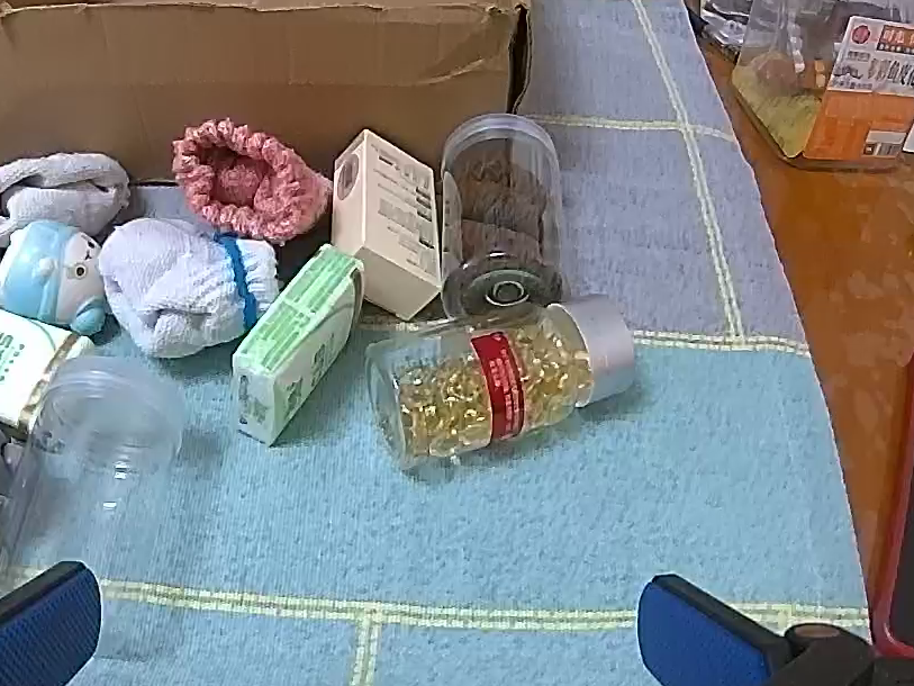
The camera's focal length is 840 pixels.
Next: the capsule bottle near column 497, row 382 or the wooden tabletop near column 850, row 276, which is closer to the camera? capsule bottle
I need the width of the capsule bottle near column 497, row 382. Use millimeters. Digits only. 42
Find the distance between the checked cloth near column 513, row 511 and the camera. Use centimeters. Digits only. 29.7
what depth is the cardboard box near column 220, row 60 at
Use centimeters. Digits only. 33.9
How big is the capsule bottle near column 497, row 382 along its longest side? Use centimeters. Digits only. 9.9
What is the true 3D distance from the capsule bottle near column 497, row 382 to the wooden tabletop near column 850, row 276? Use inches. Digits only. 8.9
